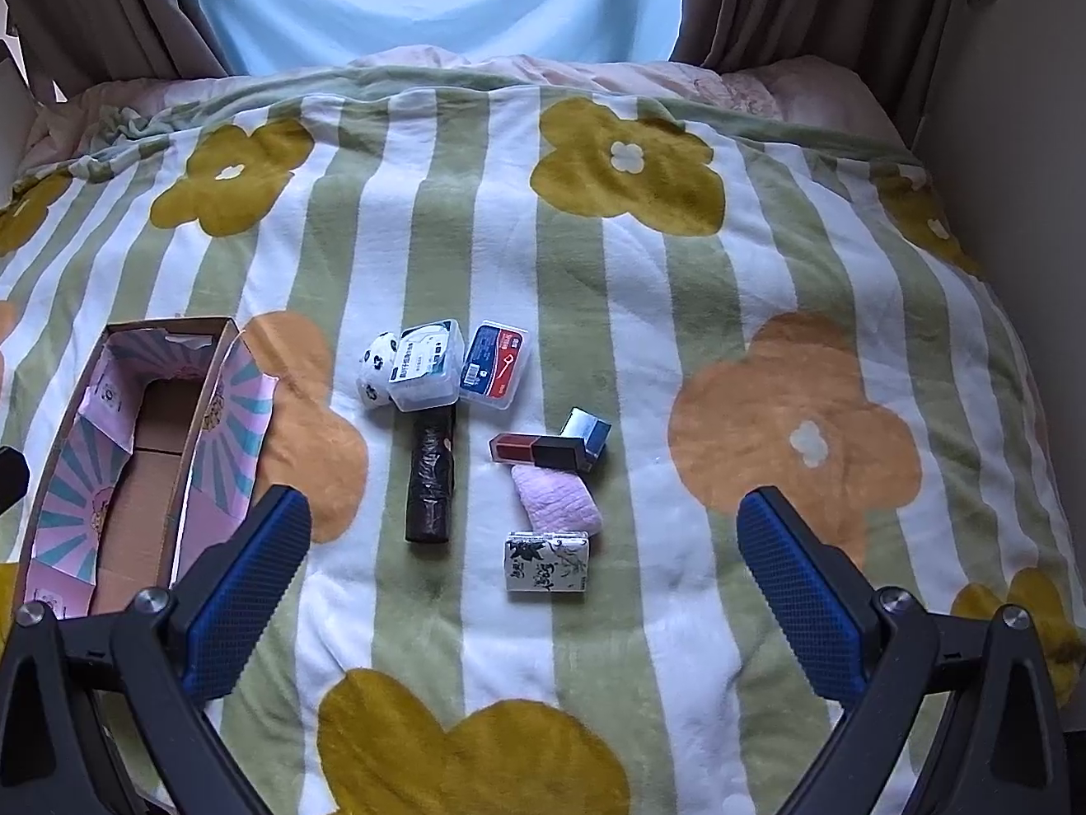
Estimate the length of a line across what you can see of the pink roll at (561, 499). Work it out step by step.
Actual size ≈ 5.8 cm
Edges: (519, 497), (593, 501)
Size in the image = √((593 − 519)² + (501 − 497)²) = 74 px
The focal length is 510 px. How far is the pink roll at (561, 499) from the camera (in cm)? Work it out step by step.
Depth = focal length × actual size / size in the image = 510 × 5.8 / 74 = 40.0 cm
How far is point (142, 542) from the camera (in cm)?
35.3
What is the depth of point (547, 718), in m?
0.281
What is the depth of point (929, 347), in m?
0.439
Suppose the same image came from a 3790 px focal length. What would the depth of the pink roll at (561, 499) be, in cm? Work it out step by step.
Depth = focal length × actual size / size in the image = 3790 × 5.8 / 74 = 297.1 cm
